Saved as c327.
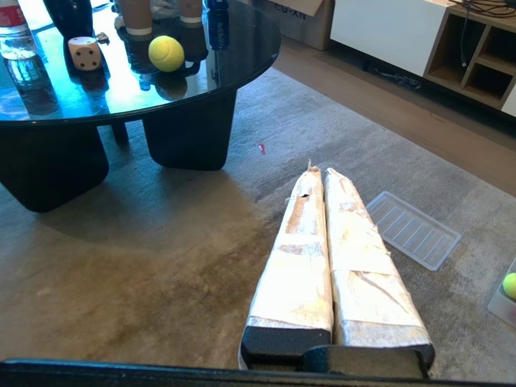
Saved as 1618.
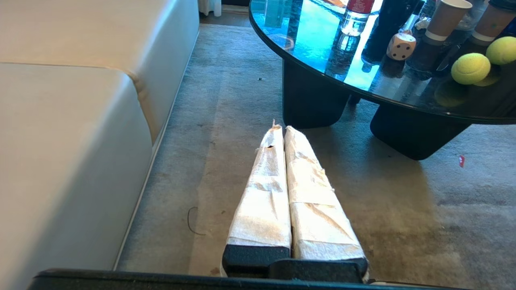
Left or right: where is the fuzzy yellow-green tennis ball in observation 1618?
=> right
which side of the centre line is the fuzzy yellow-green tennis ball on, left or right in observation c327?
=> left
